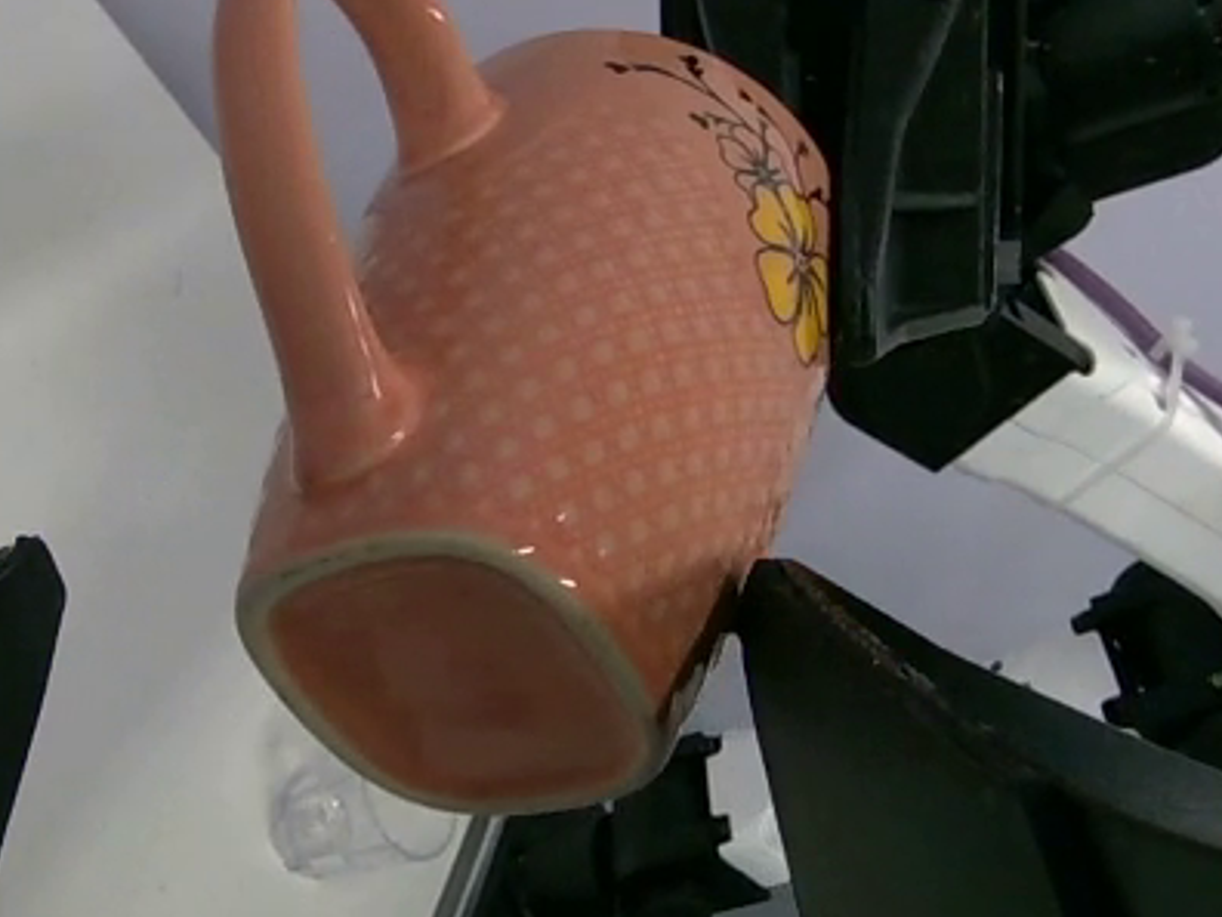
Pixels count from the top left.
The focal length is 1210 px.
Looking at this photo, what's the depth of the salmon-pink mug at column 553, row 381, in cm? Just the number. 14.1
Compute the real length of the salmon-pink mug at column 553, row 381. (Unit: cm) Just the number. 11.5
